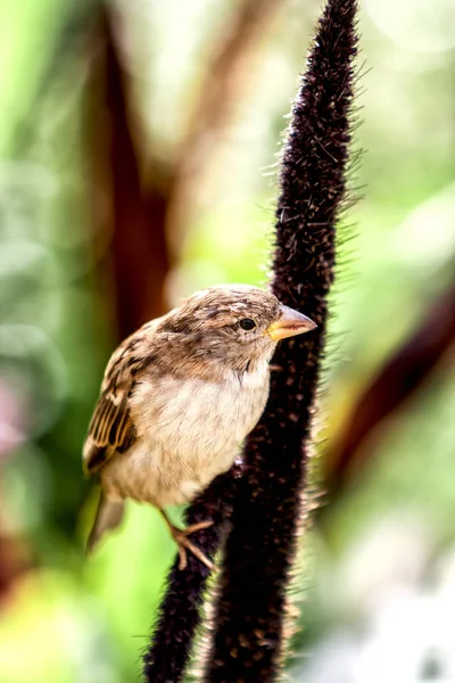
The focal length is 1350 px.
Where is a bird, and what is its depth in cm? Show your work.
Position in the image: (183, 403)
Edge pixels: (88, 551), (256, 287)
Apparent size = √((256 - 88)² + (551 - 287)²) = 313 px
True size ≈ 9.8 cm
Depth = focal length · true size / apparent size = 1350 · 9.8 / 313 = 42.3 cm
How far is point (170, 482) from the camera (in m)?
0.433
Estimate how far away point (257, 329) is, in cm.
39.6
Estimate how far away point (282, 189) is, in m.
0.359
